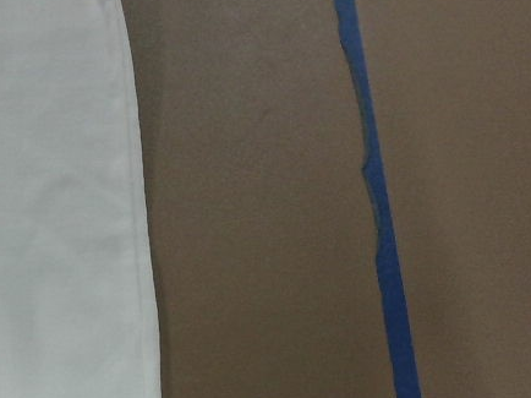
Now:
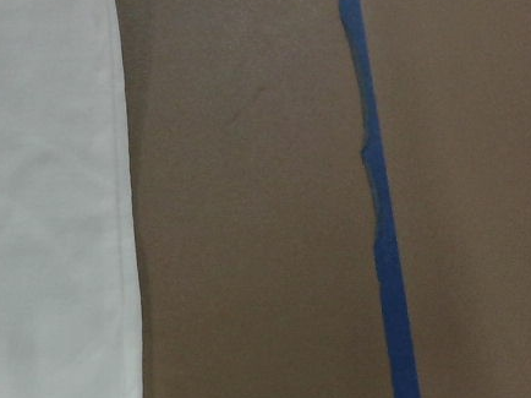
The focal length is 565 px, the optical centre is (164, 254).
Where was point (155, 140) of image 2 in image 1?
[168, 162]
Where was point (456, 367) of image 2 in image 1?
[455, 372]
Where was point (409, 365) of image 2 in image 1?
[410, 370]
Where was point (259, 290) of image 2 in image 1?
[269, 302]
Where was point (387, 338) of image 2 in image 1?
[389, 345]
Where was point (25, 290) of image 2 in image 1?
[49, 306]
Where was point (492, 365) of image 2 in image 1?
[489, 369]
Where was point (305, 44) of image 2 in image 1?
[307, 68]
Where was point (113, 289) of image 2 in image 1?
[131, 304]
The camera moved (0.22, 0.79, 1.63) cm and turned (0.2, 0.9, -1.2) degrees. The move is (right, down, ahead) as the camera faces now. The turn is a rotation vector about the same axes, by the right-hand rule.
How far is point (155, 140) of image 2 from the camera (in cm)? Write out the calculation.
Match in image 1: (168, 162)
Lens distortion: small
With the camera's turn undone = (168, 162) rotated by (-0.2, -0.9, 1.2) degrees = (161, 164)
Shift in y = 164 − 140 = 24 px
Pixels from centre = 164 − 254 = -90 px
Depth = (focal length × move down − pixels from centre × move ahead) / shift = (565 × 0.79 − (-90) × 1.63) / 24 = (446.35 − (-146.7)) / 24 = 593.05 / 24 = 24.7 cm
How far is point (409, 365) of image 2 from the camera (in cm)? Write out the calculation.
Match in image 1: (410, 370)
Lens distortion: small
With the camera's turn undone = (410, 370) rotated by (-0.2, -0.9, 1.2) degrees = (397, 376)
Shift in x = 397 − 409 = -12 px
Pixels from centre = 397 − 164 = 233 px
Depth = (focal length × move right − pixels from centre × move ahead) / shift = (565 × 0.22 − 233 × 1.63) / (-12) = (124.3 − 379.79) / (-12) = -255.49 / (-12) = 21.3 cm
